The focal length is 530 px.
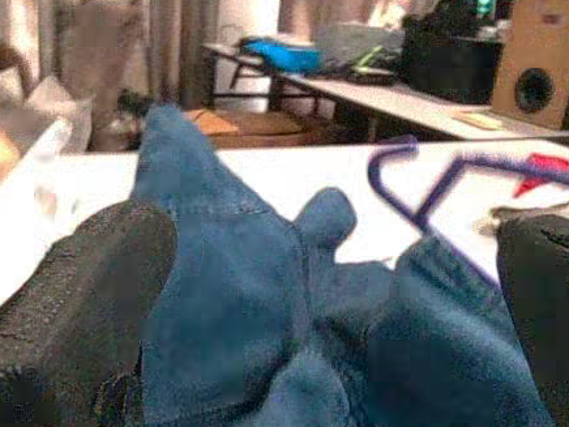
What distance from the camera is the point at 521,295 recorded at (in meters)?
0.093

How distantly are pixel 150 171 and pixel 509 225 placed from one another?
244mm

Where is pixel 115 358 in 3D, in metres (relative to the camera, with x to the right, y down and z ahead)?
(-0.024, 0.021, 0.077)

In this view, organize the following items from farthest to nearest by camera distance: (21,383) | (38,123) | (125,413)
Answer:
(38,123) → (125,413) → (21,383)

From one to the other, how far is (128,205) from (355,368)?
20.6 cm

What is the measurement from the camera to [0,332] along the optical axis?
0.062 m

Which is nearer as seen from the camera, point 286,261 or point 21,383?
point 21,383

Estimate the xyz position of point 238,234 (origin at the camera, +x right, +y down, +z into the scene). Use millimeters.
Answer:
(-28, 13, 329)

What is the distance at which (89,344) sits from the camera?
6.9cm

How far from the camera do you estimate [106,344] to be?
7.4cm

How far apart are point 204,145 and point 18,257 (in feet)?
0.446

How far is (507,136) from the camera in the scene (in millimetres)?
1094

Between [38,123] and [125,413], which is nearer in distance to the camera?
[125,413]

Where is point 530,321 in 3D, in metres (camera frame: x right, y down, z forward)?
(0.042, 0.018, 0.090)

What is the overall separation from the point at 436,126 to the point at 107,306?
113.2cm

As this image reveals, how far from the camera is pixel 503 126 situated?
1.205m

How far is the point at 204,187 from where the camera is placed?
1.063 feet

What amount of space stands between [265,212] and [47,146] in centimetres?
14.0

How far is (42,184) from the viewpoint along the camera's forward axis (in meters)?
0.279

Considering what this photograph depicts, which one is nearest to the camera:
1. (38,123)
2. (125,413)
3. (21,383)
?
(21,383)

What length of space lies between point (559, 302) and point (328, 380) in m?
0.185

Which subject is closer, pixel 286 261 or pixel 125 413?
pixel 125 413

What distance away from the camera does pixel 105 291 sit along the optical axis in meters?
0.074
